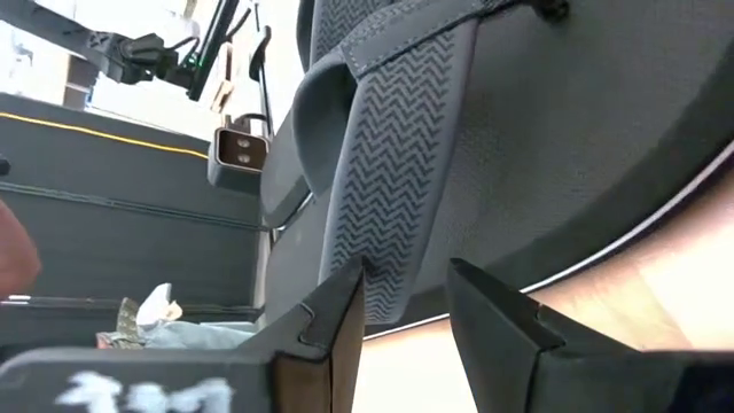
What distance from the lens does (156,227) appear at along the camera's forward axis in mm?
2032

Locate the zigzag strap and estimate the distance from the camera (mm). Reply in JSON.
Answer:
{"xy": [390, 150], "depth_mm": 97}

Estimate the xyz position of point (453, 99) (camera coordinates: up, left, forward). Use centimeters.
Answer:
(2.8, -2.1, 9.4)

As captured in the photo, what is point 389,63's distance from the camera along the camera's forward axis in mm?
94

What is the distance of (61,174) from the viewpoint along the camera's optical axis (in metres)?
1.880

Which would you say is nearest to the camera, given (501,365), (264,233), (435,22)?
(501,365)

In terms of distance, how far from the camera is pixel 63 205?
1.840 m

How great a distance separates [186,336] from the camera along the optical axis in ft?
1.957

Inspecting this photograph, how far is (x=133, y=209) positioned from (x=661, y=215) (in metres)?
2.345

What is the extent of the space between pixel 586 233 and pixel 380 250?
0.054 metres

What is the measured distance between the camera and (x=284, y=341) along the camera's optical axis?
2.33 inches

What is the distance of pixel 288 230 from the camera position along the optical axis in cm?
24.2

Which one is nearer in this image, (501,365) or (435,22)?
(501,365)

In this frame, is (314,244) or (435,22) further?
(314,244)

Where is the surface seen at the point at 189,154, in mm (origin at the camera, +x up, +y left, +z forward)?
(336, 1114, 2292)

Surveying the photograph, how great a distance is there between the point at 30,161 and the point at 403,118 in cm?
244.3

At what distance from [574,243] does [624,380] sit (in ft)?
0.203

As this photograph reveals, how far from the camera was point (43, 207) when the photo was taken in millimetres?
1792
